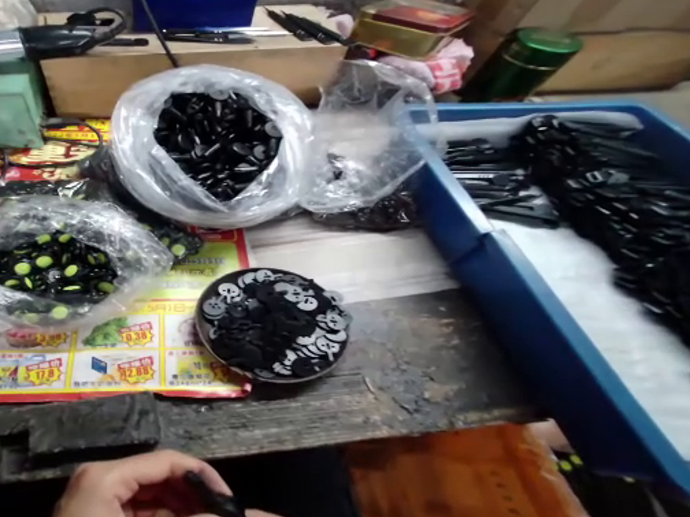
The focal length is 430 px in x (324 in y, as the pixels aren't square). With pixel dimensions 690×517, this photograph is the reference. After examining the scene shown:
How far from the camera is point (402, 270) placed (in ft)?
1.481

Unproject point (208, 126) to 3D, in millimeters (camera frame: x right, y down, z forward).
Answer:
(-117, -160, 369)

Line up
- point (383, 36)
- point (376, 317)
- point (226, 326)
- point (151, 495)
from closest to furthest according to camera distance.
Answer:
point (151, 495), point (226, 326), point (376, 317), point (383, 36)

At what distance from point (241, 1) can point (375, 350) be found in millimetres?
473

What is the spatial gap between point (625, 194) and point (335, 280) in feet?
0.928

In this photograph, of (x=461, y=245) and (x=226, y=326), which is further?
(x=461, y=245)

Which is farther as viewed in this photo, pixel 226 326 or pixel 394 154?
pixel 394 154

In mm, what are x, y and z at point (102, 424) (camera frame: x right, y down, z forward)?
(-152, 146, 257)

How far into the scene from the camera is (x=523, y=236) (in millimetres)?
509

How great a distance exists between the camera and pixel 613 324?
475mm

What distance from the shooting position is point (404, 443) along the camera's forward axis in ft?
2.346

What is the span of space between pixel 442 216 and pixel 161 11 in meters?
0.387

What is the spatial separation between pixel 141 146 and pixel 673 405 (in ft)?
1.571

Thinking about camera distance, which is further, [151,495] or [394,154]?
[394,154]

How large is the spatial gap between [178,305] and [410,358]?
0.625 feet

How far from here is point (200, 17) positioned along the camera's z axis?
411 mm

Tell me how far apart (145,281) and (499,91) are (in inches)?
21.22

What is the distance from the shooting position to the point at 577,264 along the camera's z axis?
512 mm

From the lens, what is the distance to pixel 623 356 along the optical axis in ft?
1.498

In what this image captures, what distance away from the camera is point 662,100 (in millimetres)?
765

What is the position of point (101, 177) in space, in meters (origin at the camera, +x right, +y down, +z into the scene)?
(-0.219, -0.100, 0.352)

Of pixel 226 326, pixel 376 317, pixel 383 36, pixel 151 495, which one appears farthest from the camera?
pixel 383 36

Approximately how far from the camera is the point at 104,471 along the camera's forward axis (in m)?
0.213
